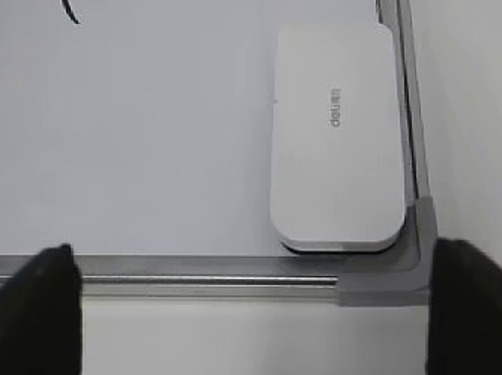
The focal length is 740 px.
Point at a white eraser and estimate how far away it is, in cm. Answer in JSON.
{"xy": [335, 153], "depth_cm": 34.1}
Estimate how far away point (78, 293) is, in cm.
12.0
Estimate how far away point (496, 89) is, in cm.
39.2
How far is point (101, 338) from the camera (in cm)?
33.8
